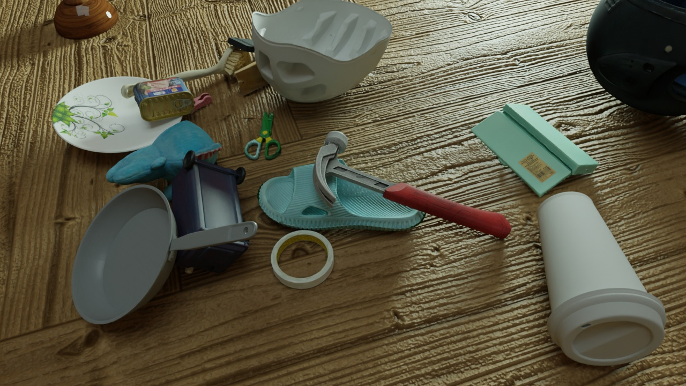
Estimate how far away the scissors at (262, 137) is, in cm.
92.5
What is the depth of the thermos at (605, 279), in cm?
66.1
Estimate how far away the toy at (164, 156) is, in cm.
81.4
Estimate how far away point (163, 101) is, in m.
0.905
